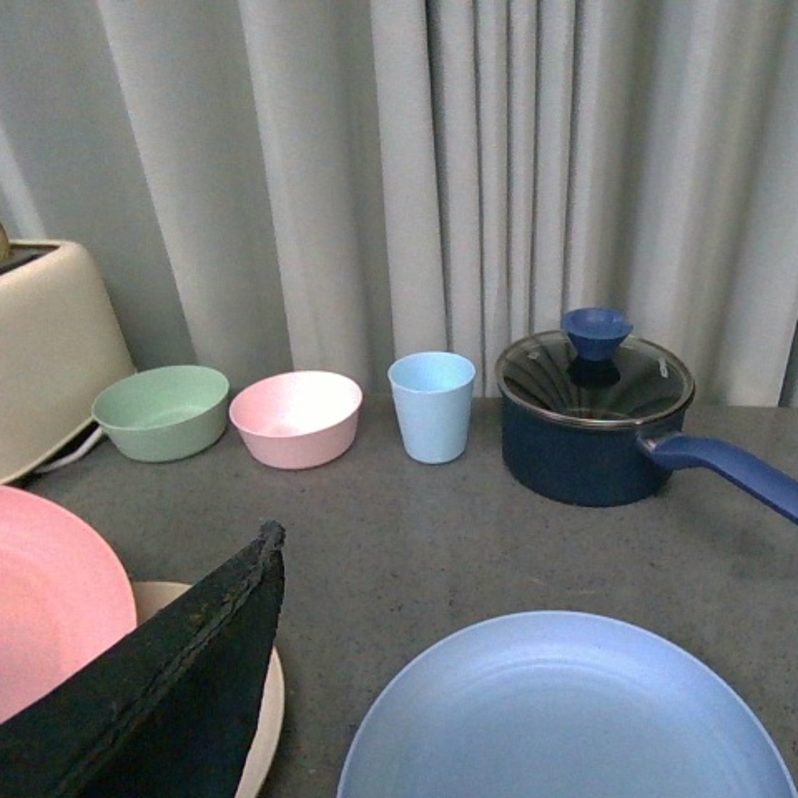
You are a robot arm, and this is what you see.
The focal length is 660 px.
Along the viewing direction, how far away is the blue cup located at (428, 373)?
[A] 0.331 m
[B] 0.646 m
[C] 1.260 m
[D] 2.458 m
[B] 0.646 m

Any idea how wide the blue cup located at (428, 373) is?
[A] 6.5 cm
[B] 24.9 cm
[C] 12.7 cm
[A] 6.5 cm

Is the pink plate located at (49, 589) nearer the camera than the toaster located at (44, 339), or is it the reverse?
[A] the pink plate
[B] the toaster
[A] the pink plate

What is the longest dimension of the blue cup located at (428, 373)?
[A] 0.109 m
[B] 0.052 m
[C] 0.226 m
[A] 0.109 m

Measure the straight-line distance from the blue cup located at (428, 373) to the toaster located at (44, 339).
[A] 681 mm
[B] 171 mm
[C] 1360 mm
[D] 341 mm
[D] 341 mm

